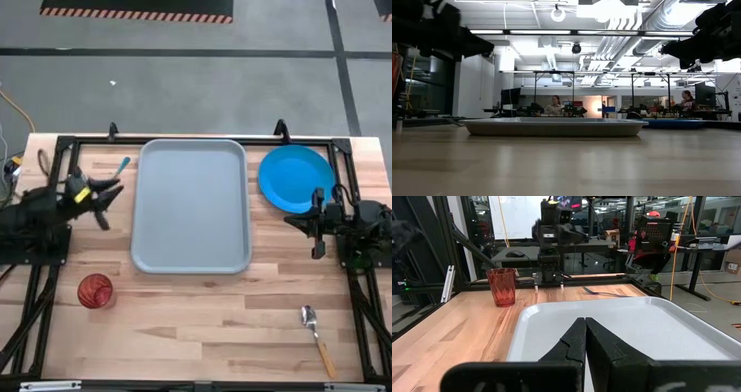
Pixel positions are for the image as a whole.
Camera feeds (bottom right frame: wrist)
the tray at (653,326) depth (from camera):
44.8 cm
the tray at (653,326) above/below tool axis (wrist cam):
down 17.8 cm
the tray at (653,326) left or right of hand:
right
